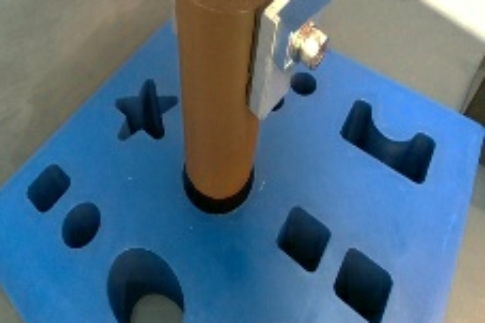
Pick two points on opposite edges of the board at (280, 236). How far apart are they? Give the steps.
Real size ≈ 25.7 cm
Opposite edges: (3, 187), (453, 268)
Size in pixels = √((453 − 3)² + (268 − 187)²) = 457 px
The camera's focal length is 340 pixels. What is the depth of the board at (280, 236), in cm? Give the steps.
Distance = focal length × real size / size in pixels = 340 × 25.7 / 457 = 19.1 cm
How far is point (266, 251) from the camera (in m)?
0.177
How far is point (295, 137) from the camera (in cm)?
21.4
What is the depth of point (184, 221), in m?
0.189
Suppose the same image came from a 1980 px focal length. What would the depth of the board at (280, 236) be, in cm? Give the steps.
Distance = focal length × real size / size in pixels = 1980 × 25.7 / 457 = 111.3 cm
